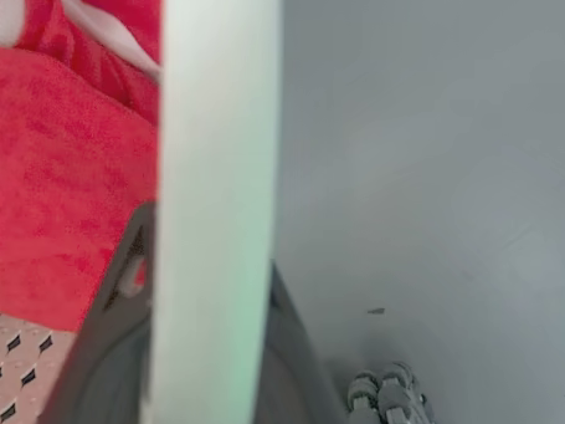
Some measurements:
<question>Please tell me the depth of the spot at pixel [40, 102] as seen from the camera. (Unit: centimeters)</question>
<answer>About 14.7 centimeters.</answer>
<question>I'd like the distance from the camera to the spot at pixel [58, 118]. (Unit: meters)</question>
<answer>About 0.148 meters.</answer>
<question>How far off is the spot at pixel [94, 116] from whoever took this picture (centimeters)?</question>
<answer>About 15.2 centimeters.</answer>
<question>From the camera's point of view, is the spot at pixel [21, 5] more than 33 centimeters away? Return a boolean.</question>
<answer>False</answer>
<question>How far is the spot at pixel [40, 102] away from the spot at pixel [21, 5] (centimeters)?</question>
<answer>About 2.4 centimeters.</answer>
